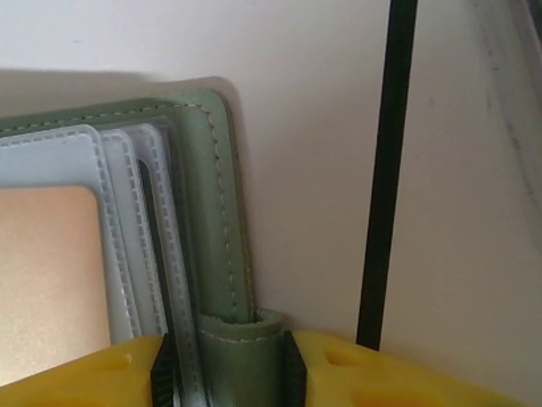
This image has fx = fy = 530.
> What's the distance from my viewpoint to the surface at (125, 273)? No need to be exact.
0.09 metres.
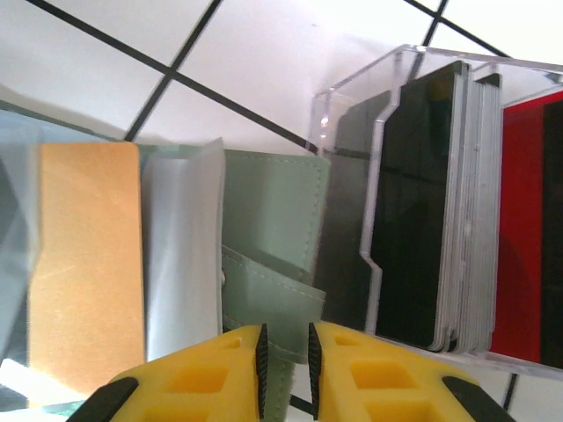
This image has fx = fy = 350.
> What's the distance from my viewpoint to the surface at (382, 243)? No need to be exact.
0.11 metres.
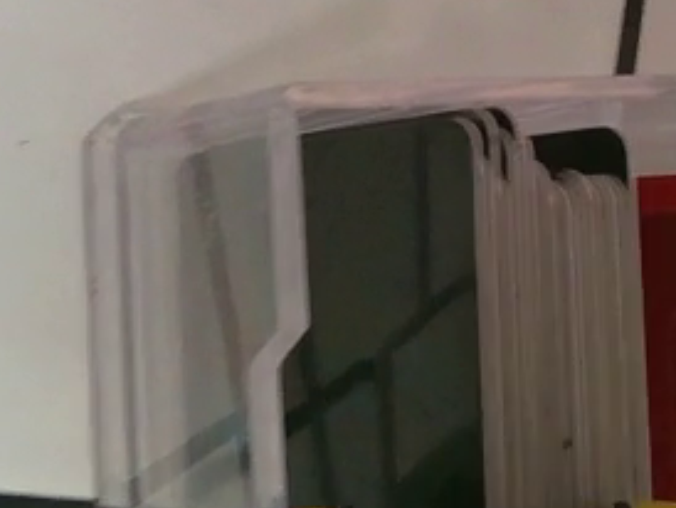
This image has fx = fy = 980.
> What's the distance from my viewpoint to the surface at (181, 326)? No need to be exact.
0.14 metres.
